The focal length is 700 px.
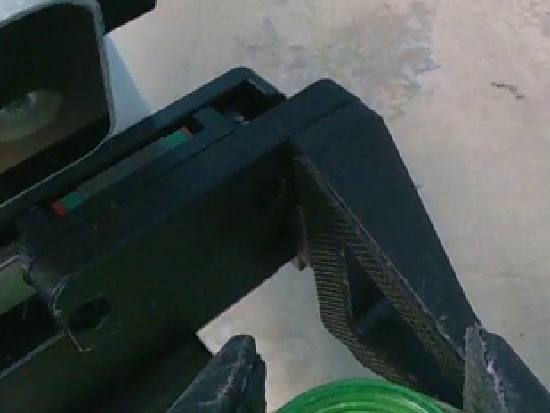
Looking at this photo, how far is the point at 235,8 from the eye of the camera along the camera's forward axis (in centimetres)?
47.8

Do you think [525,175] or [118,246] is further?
[525,175]

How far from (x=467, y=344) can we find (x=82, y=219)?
0.07m

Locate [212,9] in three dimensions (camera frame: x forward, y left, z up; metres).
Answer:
(0.479, 0.043, 0.136)

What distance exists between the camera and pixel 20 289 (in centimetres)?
13.6

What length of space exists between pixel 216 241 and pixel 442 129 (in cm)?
27.3

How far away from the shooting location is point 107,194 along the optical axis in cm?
13.5

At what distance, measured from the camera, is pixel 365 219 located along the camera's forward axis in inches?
5.11

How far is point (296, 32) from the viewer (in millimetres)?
455

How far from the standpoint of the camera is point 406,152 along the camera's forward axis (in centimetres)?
38.2

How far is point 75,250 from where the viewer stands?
0.418ft

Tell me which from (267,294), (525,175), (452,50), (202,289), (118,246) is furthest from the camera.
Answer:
(452,50)

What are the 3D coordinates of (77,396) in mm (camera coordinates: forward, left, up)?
(144, 38, -36)

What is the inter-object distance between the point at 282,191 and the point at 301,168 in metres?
0.01

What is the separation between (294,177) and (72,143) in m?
0.05

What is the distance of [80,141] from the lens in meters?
0.11

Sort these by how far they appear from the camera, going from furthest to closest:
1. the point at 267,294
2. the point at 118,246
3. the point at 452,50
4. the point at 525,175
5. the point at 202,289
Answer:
the point at 452,50
the point at 525,175
the point at 267,294
the point at 202,289
the point at 118,246

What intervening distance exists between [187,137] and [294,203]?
0.03 m

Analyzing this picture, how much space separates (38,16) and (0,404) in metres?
0.08

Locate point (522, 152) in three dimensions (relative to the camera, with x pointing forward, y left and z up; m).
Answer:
(0.374, -0.137, 0.030)

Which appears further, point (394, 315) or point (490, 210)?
point (490, 210)

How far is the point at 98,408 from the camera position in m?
0.15

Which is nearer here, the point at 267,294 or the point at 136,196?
the point at 136,196
